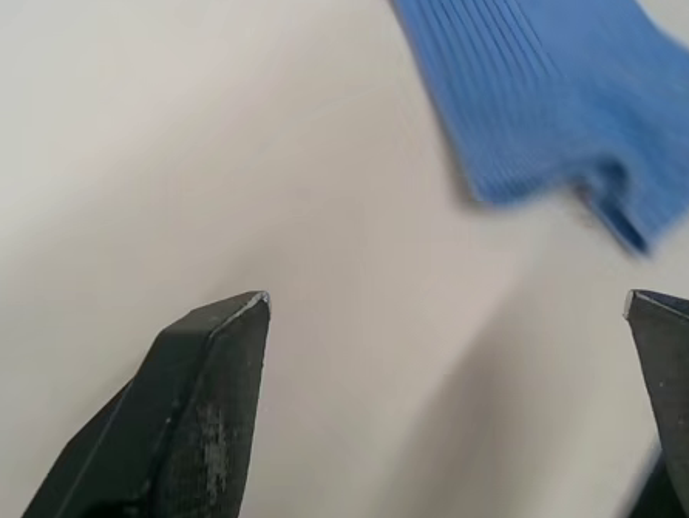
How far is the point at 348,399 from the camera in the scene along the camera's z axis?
0.398 feet

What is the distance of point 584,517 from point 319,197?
0.293ft

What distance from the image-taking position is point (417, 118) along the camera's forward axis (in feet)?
0.486

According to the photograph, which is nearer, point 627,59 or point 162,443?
point 162,443

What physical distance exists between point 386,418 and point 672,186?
0.349ft

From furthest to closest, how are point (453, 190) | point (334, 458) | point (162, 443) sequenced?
point (453, 190), point (334, 458), point (162, 443)

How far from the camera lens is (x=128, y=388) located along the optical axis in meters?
0.069

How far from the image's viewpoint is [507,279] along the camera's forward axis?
143 mm

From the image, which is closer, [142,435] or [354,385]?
[142,435]

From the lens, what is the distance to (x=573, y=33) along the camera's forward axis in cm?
17.2

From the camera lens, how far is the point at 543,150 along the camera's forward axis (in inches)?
5.97

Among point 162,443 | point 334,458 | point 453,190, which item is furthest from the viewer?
point 453,190

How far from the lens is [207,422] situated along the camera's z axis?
0.071m

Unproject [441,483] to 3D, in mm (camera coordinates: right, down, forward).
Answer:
(19, 44, 122)

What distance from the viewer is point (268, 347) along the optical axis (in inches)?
4.68

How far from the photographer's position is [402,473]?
4.73 inches

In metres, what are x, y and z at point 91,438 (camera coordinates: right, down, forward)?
(-0.025, 0.018, 0.064)

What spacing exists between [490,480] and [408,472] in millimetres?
19

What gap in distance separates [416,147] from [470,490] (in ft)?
0.253

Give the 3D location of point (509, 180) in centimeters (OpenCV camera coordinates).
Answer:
(4.0, -1.9, 14.7)

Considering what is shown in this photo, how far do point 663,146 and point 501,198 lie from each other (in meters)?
0.058

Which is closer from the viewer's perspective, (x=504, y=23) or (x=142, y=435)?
(x=142, y=435)
